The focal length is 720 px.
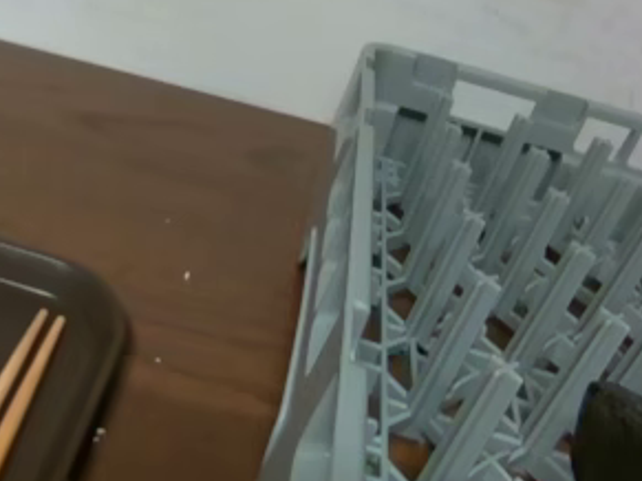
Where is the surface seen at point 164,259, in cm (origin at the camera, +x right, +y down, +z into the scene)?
(-8.9, 1.1, 40.2)

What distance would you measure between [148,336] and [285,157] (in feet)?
0.778

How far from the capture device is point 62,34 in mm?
579

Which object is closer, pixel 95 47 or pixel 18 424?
pixel 18 424

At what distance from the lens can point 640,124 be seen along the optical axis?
20.38 inches

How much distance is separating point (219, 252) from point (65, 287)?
0.341ft

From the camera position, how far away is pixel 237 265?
420mm

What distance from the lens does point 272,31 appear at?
582 mm

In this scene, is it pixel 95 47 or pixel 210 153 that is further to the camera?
pixel 95 47

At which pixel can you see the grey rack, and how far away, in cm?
(548, 345), 38.8 cm

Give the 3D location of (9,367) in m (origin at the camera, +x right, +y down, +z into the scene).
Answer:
(-0.135, 0.056, 0.300)

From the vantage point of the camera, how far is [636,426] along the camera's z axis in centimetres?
9.1

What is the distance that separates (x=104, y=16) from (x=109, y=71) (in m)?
0.046

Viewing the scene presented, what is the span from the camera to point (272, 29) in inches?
22.86

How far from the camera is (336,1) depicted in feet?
1.870

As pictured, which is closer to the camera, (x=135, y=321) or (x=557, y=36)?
(x=135, y=321)

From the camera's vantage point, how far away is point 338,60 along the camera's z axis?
0.595 meters

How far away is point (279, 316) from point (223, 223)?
0.278 feet
